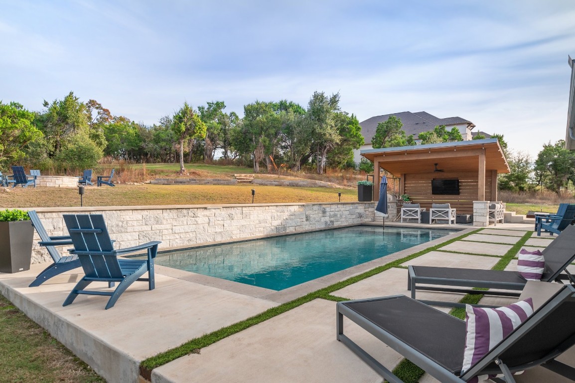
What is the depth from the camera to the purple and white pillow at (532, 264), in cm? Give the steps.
Opposite edges: (530, 250), (530, 280)
Actual span across the line of sight ≈ 27.7 cm
Span in pixels = 280 - 250 = 30 px
Focal length ≈ 310 px
Depth = focal length · actual span / span in pixels = 310 · 27.7 / 30 = 286.2 cm
